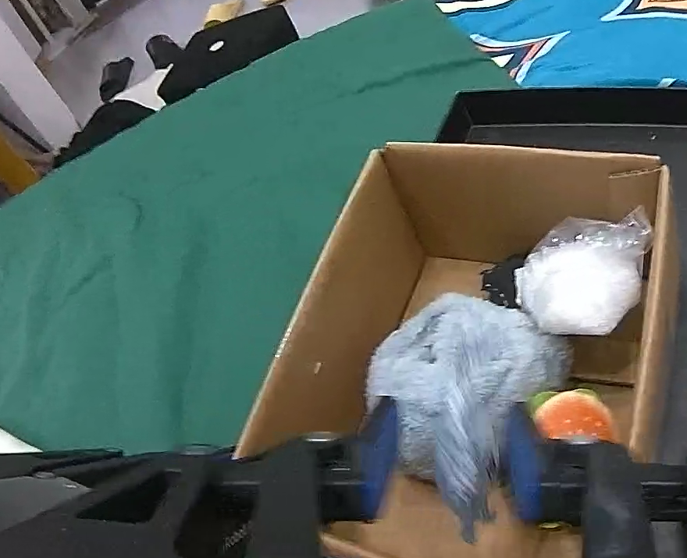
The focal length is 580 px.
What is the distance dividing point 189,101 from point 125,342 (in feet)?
1.084

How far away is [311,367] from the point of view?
265 mm

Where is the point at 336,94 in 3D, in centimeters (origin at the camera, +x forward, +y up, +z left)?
(55.1, 17.9, 1.1)

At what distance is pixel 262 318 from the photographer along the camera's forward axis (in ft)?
1.371

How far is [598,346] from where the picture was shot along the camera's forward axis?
282mm

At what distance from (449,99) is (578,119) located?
5.00 inches

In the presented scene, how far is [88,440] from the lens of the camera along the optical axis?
42.5 centimetres

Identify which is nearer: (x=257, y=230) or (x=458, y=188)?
(x=458, y=188)

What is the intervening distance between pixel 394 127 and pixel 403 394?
299 millimetres

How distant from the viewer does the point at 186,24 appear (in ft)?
6.882

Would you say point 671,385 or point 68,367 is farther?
point 68,367

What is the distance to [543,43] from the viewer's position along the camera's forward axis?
47.5 cm

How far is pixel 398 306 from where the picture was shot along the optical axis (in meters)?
0.338

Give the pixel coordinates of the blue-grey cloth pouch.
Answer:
[469,460]

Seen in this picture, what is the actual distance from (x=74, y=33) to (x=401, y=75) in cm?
292.5

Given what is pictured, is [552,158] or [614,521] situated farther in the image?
[552,158]

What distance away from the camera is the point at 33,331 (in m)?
0.551

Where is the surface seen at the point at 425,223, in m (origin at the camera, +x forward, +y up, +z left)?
(0.338, 0.032, -0.047)
